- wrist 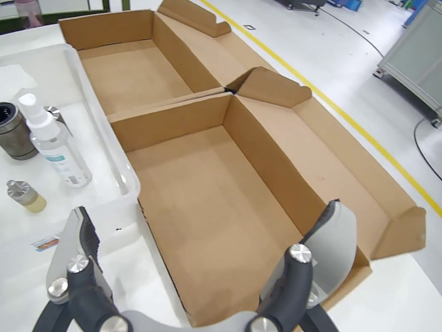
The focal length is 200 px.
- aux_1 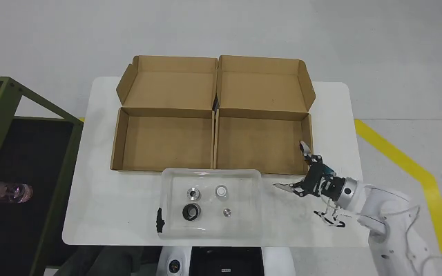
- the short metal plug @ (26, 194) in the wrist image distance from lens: 0.245 metres.
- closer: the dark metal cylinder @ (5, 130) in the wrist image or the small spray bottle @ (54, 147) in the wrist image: The small spray bottle.
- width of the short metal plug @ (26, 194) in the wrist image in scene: 0.026 metres.
